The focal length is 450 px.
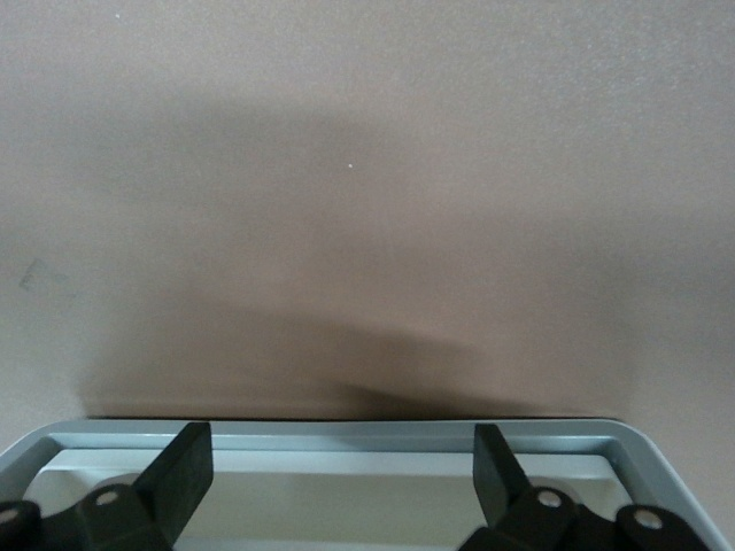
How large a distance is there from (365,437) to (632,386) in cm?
11.4

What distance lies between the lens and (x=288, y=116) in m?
0.161

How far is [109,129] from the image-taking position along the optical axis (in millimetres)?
171

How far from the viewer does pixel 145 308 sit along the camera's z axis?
0.655 feet

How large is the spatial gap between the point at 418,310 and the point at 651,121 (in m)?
0.105

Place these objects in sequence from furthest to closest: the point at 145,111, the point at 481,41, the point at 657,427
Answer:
the point at 657,427, the point at 145,111, the point at 481,41

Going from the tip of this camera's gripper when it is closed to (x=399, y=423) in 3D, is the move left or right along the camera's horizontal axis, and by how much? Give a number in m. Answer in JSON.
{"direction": "right", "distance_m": 0.023}

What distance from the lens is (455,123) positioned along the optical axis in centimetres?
15.5

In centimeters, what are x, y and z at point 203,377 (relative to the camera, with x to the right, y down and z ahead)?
(-7.9, 4.6, 21.0)

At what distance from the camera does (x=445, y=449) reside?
0.189 m

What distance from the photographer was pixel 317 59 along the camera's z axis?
153mm

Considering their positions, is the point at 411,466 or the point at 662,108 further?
the point at 411,466

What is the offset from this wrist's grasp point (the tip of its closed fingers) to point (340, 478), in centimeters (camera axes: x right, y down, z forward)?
(-0.3, 2.1, 2.2)

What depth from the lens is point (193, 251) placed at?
186mm

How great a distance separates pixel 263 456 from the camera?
197 mm

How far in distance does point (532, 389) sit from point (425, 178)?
10.2 cm

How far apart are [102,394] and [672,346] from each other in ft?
0.856

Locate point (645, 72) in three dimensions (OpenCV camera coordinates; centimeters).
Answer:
(8.9, -6.7, 14.2)

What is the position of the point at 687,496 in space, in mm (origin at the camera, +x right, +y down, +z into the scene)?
(107, 73, 150)

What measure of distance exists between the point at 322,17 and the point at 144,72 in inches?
2.72

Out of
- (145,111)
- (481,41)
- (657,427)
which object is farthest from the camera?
(657,427)

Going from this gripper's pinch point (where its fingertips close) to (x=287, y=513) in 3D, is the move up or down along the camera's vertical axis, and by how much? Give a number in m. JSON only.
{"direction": "down", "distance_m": 0.042}

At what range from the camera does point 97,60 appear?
0.162 meters

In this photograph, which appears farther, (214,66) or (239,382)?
(239,382)

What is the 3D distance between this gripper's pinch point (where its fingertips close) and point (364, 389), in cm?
4.0

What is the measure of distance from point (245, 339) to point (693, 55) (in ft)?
0.639

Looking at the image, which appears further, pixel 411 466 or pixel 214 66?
pixel 411 466
